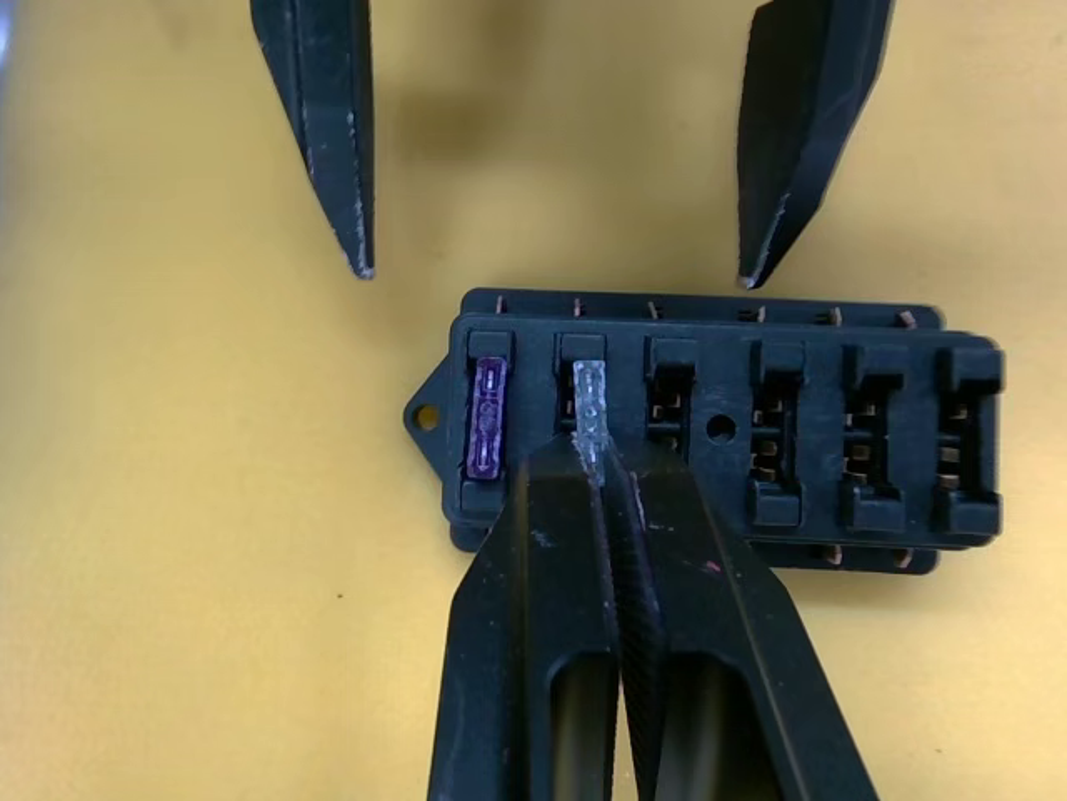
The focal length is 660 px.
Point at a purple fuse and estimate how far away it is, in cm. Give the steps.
Location: (490, 376)
Opposite edges: (483, 480), (490, 358)
Apparent size = sqrt((490 - 483)^2 + (480 - 358)^2) = 122 px
Actual size ≈ 1.9 cm
Distance = focal length * actual size / apparent size = 660 * 1.9 / 122 = 10.3 cm
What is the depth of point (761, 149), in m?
0.115
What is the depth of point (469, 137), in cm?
13.7
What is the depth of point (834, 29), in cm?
9.5
